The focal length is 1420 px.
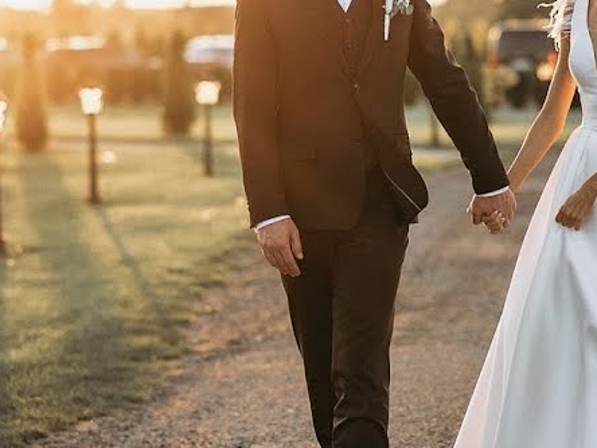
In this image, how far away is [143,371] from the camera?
302 inches

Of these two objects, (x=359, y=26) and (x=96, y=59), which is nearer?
(x=359, y=26)

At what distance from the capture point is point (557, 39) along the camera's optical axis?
496 centimetres

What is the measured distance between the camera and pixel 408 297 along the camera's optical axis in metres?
9.59

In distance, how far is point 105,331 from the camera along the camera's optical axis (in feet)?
28.9

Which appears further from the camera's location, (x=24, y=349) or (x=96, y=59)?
(x=96, y=59)

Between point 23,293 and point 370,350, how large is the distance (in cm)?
636

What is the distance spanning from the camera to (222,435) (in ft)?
20.4

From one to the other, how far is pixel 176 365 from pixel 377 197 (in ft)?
12.5

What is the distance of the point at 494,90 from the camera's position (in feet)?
101

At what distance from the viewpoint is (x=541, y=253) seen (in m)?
4.66

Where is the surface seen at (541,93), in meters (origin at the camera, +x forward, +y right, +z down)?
(33.14, 5.73, -3.08)

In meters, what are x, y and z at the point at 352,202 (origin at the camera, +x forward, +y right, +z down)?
(4.20, 0.16, -0.06)

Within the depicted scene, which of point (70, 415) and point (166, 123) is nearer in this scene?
point (70, 415)

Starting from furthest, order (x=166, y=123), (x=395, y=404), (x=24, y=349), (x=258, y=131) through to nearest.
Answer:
1. (x=166, y=123)
2. (x=24, y=349)
3. (x=395, y=404)
4. (x=258, y=131)

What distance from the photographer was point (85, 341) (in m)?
8.49

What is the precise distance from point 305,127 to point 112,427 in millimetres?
2734

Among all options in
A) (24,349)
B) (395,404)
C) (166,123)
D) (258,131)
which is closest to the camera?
(258,131)

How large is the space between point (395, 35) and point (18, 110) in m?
19.9

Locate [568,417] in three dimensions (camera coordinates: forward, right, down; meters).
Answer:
(4.49, 0.86, 0.62)

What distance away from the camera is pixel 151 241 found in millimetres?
12873

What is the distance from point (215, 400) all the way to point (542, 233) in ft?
8.70

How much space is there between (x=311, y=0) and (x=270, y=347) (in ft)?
14.0
